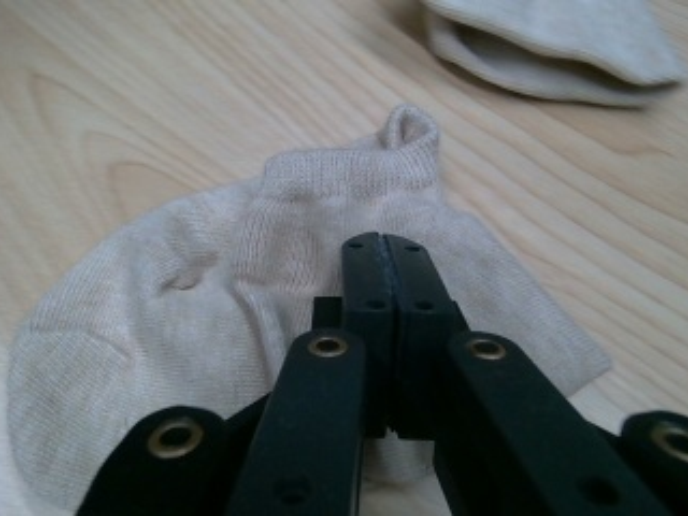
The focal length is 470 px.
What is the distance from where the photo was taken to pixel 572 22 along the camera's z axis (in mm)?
147

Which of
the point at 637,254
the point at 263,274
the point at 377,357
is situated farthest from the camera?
the point at 637,254

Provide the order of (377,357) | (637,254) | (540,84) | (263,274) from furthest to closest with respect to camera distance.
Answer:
(540,84), (637,254), (263,274), (377,357)

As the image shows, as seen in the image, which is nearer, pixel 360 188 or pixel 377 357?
pixel 377 357

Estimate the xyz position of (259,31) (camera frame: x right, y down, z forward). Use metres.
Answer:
(-0.029, -0.078, 0.160)

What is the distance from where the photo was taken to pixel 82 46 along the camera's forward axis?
0.493 ft

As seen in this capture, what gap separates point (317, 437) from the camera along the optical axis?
52mm

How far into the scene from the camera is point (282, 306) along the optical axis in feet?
0.306

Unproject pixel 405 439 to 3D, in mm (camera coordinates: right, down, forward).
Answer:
(10, 30, 78)

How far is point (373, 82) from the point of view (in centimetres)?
15.3

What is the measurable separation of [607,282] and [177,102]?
13.3 centimetres

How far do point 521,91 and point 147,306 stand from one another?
130mm

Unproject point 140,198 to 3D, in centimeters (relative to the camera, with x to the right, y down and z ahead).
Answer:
(-5.3, -1.5, 12.1)

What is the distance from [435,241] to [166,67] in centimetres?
10.7

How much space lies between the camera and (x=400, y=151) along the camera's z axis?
0.358 feet

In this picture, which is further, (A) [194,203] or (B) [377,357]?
(A) [194,203]

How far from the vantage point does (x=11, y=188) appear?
0.121 metres

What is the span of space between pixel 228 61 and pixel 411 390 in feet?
0.411

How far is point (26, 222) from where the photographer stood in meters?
0.116

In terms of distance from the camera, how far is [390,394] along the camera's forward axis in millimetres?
78

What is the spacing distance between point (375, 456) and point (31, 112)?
0.135 metres

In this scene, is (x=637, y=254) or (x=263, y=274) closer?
(x=263, y=274)

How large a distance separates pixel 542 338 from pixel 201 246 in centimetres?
7.2
